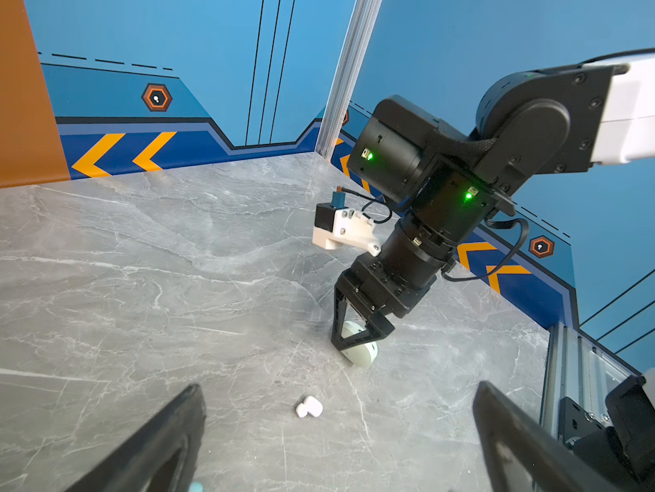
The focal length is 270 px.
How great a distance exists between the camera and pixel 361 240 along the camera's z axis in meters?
0.304

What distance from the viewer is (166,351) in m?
0.307

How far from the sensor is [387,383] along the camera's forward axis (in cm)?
35.7

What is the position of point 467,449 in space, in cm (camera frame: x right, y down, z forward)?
(17.0, 22.9, 32.7)

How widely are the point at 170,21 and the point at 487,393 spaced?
1.933ft

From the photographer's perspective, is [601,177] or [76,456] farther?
[601,177]

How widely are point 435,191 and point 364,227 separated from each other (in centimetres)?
10.0

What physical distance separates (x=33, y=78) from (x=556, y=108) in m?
0.572

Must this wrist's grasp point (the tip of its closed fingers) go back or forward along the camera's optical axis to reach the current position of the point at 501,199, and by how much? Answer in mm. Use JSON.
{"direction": "forward", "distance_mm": 103}

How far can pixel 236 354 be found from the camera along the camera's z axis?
327mm

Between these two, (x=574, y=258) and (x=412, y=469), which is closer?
(x=412, y=469)

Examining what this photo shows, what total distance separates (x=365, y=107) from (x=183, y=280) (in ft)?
2.031

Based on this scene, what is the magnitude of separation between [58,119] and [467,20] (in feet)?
2.417

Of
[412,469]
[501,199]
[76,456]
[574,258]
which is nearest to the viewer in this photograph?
[501,199]

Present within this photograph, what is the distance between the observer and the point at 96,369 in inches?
10.90

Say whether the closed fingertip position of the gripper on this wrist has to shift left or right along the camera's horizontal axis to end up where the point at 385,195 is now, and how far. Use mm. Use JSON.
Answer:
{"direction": "right", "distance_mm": 47}

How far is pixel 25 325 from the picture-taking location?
285 millimetres

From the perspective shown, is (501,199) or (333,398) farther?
(333,398)

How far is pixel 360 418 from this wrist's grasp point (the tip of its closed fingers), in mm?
261

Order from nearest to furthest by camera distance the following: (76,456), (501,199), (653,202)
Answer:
(501,199)
(76,456)
(653,202)

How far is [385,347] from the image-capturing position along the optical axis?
0.394m

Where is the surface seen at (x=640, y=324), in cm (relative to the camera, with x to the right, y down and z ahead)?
(60.2, 14.2, 50.0)

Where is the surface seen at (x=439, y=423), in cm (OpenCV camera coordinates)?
(14.0, 20.6, 34.0)

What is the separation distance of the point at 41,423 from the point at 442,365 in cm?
43.8

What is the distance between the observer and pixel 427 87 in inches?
24.77

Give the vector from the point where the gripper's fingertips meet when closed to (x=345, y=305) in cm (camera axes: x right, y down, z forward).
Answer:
(1.4, 0.8, 18.9)

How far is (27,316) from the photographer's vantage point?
29.1 cm
